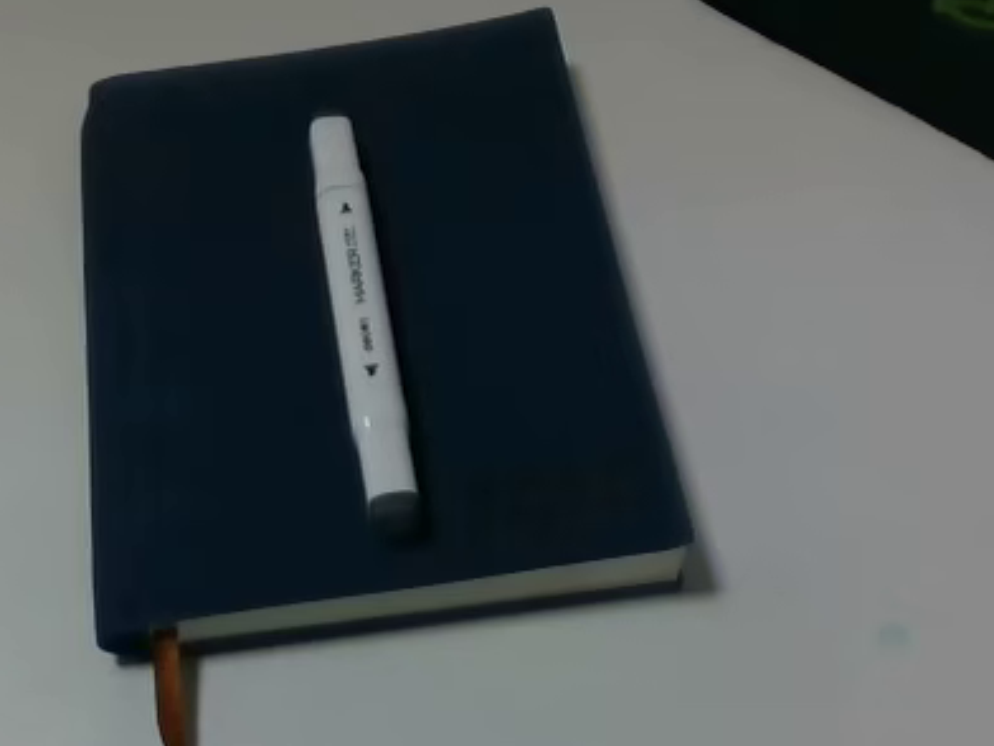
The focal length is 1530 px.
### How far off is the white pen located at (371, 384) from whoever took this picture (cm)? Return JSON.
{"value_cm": 40.9}

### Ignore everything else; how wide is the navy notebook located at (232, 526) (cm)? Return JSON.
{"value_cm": 15.4}

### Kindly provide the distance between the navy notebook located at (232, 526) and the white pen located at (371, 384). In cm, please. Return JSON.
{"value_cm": 5.3}

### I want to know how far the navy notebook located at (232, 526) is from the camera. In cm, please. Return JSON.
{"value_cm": 40.4}

